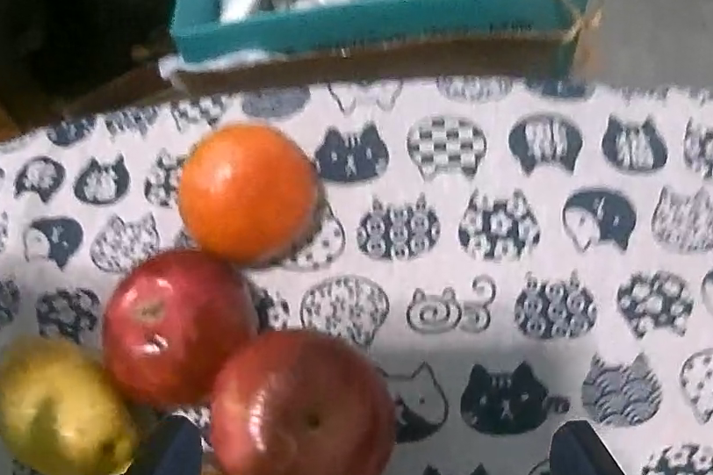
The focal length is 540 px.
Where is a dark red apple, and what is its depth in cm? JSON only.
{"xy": [301, 410], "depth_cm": 18.4}
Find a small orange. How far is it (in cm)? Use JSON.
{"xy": [248, 188], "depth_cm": 22.8}
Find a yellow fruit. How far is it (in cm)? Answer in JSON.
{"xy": [62, 418], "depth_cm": 18.6}
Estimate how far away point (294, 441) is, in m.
0.181
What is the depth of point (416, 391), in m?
0.243
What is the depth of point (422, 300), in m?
0.259
